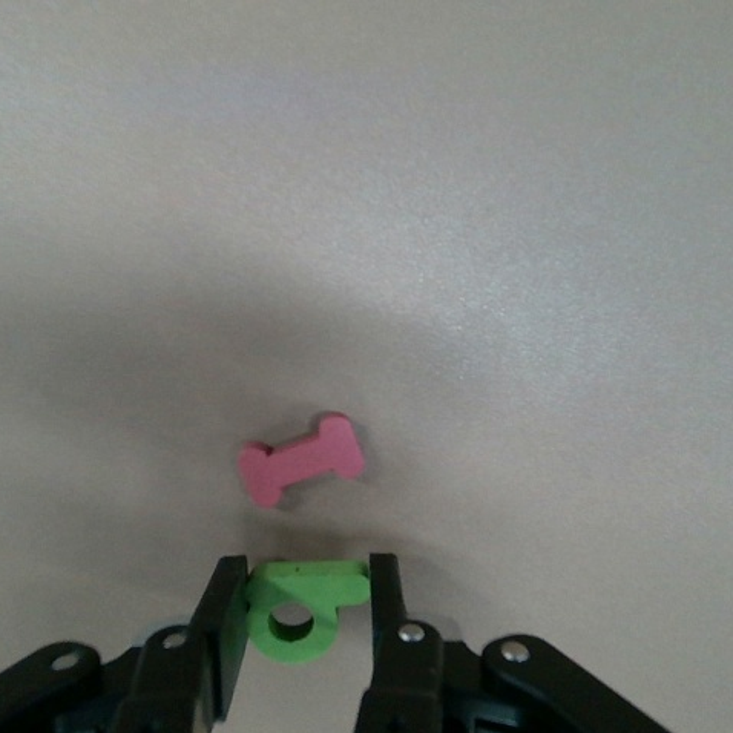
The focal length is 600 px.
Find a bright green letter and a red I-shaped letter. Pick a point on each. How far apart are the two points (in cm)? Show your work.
Bright green letter: at (299, 611), depth ≈ 16.7 cm
Red I-shaped letter: at (299, 462), depth ≈ 15.4 cm
Difference across the image ≈ 4.4 cm
Depth difference = 16.7 − 15.4 = 1.3 cm
Distance = √(difference across the image² + depth difference²) = √(4.4² + 1.3²) = 4.6 cm
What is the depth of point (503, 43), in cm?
15.1
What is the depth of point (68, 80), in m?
0.150
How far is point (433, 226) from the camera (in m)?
0.155
